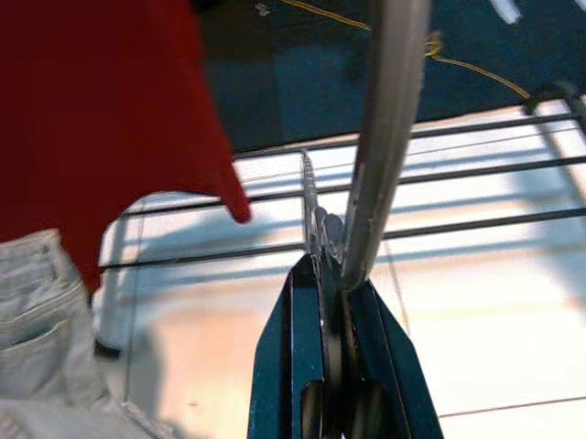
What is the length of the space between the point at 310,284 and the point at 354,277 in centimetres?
1.2

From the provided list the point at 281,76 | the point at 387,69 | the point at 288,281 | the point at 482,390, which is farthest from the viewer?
the point at 281,76

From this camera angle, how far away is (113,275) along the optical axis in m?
0.773

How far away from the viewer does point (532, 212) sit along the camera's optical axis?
0.761m

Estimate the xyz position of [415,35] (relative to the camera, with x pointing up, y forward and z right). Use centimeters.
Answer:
(2.8, 5.8, 1.9)

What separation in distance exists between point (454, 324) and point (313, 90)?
0.636 metres

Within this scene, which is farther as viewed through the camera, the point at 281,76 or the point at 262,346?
the point at 281,76

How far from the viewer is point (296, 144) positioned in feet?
2.888

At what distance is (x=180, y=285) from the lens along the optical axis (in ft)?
2.464

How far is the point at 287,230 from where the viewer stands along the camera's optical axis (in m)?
0.776

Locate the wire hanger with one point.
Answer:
[381,137]

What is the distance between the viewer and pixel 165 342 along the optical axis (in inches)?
27.59

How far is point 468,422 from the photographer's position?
59.8 cm

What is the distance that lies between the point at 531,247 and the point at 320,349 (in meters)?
0.807

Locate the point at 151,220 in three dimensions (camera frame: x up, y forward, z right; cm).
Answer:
(-1.3, 82.2, -31.3)

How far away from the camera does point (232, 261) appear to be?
2.503 ft

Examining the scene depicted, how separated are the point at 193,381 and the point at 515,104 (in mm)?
930

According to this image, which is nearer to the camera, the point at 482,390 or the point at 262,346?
the point at 262,346
